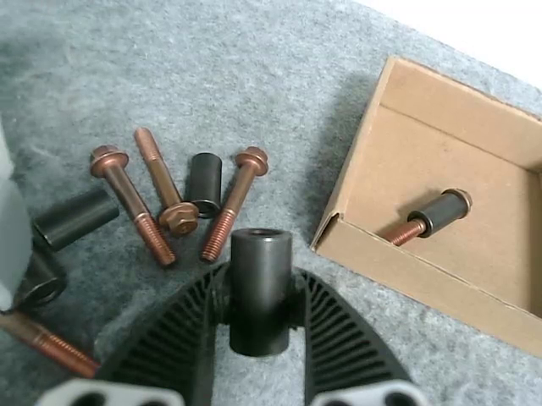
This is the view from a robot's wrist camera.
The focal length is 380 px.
Q: Suppose we store range-from-camera for the upright black sleeve at pixel (261, 288) and the loose sleeve at pixel (204, 181). Which gets the minimum of the two ranges, the upright black sleeve at pixel (261, 288) or the loose sleeve at pixel (204, 181)?
A: the upright black sleeve
Q: Would a student be correct in claiming the camera is closer to the upright black sleeve at pixel (261, 288) than to the loose sleeve at pixel (204, 181)?
A: yes
